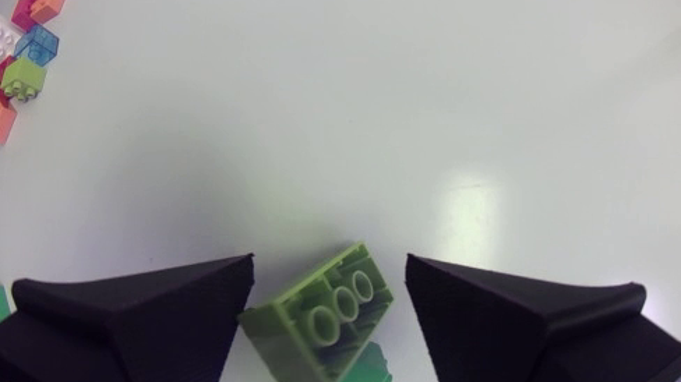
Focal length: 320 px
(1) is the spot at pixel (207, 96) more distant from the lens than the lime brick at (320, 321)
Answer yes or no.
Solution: yes
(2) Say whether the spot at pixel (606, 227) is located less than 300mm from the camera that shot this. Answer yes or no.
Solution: yes
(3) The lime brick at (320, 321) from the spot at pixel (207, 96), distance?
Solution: That's roughly 125mm.
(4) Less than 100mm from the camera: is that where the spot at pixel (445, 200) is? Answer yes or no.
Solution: no
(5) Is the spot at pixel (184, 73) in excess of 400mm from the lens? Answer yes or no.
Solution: no
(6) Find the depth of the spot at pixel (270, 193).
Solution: About 146mm.
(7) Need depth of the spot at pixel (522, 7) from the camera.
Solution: Estimated at 157mm.
